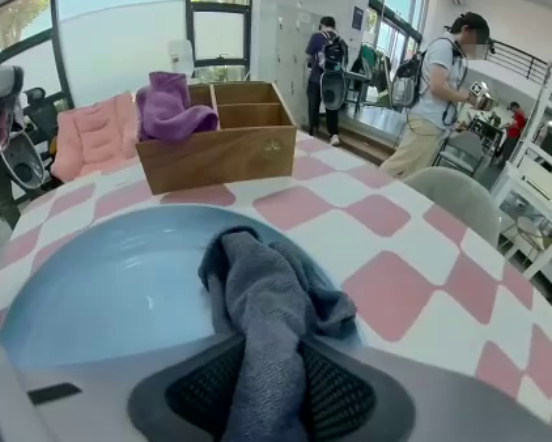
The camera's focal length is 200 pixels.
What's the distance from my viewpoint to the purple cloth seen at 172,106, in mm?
186

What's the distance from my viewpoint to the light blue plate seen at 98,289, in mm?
124

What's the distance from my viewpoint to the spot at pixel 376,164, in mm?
2389

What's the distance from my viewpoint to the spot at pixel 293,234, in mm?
195

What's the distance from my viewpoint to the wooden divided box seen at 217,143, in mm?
223

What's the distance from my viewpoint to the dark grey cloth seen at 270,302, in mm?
97

